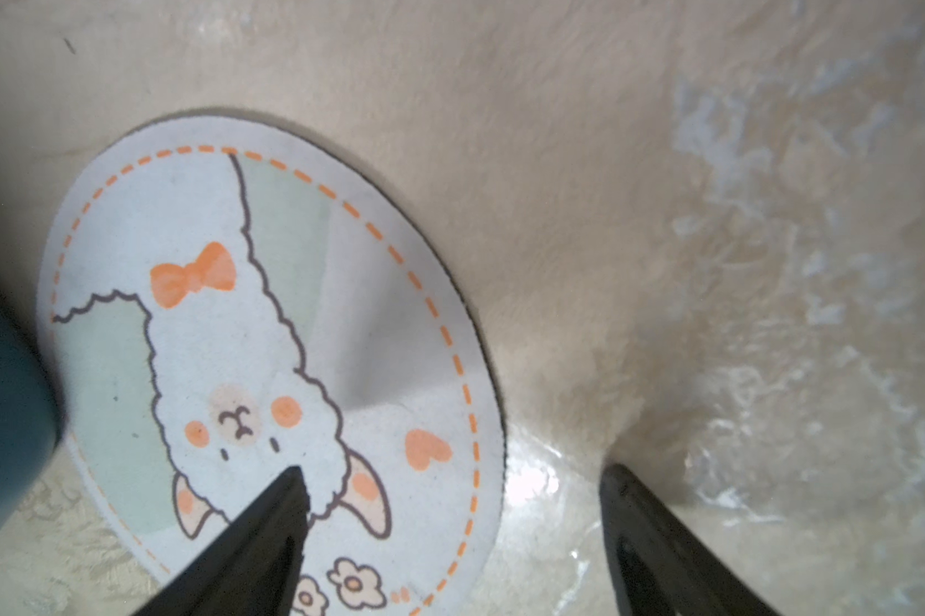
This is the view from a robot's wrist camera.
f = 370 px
**aim check on the round white lamb-print coaster @ [259, 337], tolerance 4 cm**
no

**Figure out if the end effector must move up or down in its own image frame to point at the orange bow @ [174, 280].**
up

**Looking down the gripper's axis, how far ahead of the tips is the orange bow @ [174, 280]? Use cm. Leave out the unit.**
3

**In the photo, does the orange bow @ [174, 280] appear to the left of the hand?**
yes

**Camera-to-round white lamb-print coaster @ [259, 337] range? Use cm. Leave out the unit.**
11

